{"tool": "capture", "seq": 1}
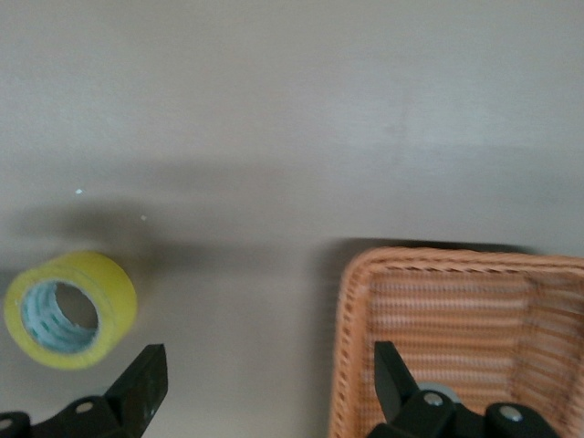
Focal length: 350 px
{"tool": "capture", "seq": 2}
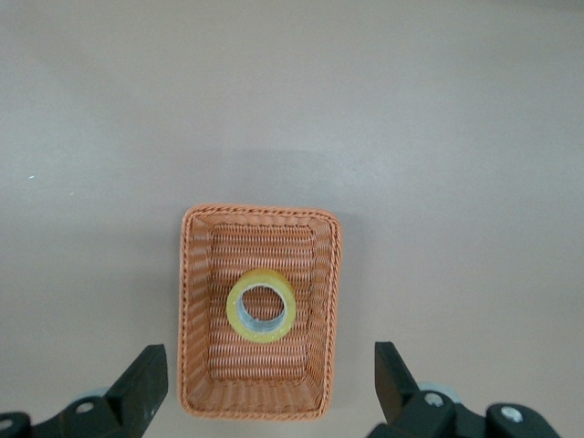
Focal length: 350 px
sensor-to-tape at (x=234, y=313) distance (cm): 55
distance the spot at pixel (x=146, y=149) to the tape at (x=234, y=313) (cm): 31
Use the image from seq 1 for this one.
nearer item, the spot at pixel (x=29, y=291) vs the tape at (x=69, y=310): spot at pixel (x=29, y=291)
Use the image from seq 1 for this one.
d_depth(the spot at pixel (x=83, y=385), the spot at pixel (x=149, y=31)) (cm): 7
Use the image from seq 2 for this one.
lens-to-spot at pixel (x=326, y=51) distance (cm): 57
